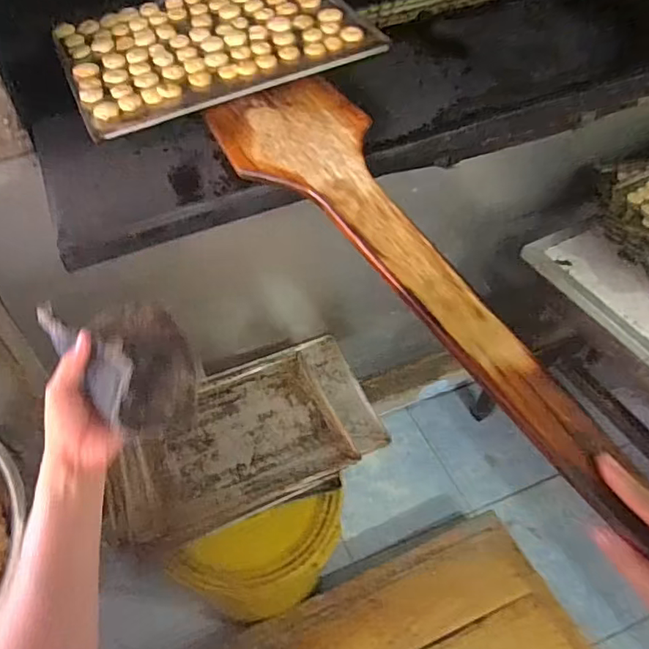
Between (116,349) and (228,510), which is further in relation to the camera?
(228,510)

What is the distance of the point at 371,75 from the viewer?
836mm

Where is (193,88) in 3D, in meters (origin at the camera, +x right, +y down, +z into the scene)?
(-0.193, -0.339, 0.757)

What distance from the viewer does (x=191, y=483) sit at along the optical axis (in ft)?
3.896

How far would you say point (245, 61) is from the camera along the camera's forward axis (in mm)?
797

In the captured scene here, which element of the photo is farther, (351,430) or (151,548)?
(351,430)

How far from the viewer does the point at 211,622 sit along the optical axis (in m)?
1.405

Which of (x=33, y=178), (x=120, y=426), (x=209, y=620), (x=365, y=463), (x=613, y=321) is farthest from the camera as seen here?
(x=365, y=463)

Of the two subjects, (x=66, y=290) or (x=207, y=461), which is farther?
(x=207, y=461)

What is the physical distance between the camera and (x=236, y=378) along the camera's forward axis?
4.511ft

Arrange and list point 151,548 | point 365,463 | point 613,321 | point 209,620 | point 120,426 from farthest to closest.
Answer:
point 365,463, point 209,620, point 613,321, point 151,548, point 120,426

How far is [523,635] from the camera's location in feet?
4.665

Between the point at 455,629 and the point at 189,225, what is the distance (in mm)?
1254

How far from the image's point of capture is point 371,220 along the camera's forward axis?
643mm

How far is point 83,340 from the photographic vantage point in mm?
543

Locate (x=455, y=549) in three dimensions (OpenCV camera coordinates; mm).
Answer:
(334, 597, 1545)

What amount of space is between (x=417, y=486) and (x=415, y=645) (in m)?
0.521

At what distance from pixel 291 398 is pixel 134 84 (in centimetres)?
80.6

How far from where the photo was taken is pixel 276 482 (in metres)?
1.195

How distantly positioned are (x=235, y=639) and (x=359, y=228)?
1.206 meters

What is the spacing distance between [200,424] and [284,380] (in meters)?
0.235

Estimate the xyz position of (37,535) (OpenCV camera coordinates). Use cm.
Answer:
(-26.0, 18.9, 46.9)

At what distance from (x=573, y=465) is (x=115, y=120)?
671mm
